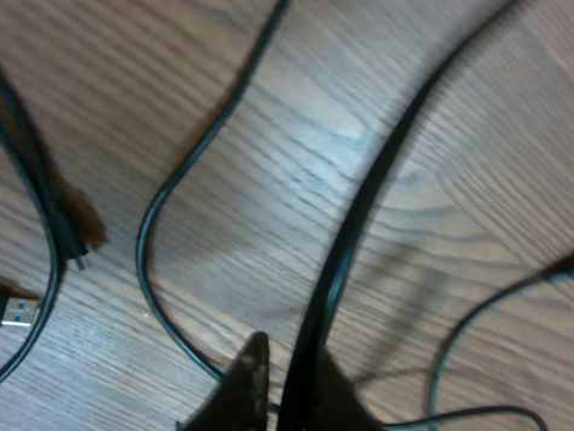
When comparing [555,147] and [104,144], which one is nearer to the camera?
[104,144]

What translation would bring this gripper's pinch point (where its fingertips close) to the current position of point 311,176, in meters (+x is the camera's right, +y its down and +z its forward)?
(0.012, -0.054, 0.101)

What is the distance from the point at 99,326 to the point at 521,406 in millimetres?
278

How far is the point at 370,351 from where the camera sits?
23.2cm

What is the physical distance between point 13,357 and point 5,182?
0.091 meters

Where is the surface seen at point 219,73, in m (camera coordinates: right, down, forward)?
(-0.031, -0.065, 0.177)

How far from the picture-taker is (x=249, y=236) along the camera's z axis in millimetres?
201

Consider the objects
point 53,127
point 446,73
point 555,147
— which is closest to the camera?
point 53,127

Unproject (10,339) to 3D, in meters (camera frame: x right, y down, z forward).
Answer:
(-0.140, 0.063, 0.196)

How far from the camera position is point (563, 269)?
23.6 centimetres

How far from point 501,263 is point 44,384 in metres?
0.265

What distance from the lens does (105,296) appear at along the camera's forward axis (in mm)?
197

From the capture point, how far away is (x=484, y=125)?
0.668 ft

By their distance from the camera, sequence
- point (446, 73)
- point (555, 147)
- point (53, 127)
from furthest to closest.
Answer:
point (555, 147), point (446, 73), point (53, 127)

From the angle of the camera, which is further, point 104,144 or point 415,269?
point 415,269

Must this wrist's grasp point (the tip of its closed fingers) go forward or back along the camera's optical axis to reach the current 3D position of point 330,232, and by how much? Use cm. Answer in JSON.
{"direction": "forward", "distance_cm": 11.2}

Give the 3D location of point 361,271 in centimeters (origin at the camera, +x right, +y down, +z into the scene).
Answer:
(4.2, 3.1, 21.6)

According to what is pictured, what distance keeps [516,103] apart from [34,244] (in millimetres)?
254

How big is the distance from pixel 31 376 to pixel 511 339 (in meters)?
0.282

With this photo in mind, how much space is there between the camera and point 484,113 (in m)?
0.202

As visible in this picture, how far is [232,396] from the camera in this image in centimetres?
6.3

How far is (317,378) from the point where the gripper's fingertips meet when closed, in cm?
2.7

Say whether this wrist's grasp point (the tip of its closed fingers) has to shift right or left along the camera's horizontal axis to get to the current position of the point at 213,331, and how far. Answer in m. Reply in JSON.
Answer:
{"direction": "left", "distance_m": 0.040}

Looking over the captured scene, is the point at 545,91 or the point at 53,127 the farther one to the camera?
the point at 545,91

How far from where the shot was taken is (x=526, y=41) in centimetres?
19.5

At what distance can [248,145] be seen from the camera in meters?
0.188

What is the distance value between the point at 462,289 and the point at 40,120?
23.8cm
